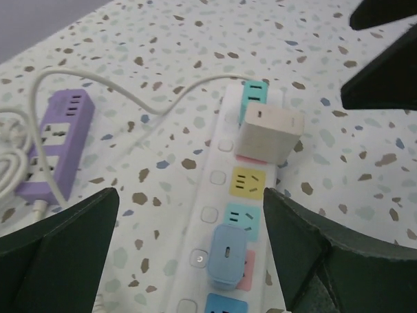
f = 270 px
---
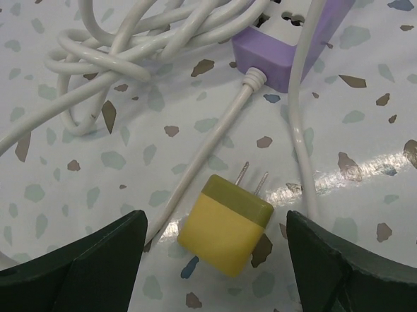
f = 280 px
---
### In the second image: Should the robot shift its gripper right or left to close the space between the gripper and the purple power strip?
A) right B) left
A) right

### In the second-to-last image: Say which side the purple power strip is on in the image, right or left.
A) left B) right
A) left

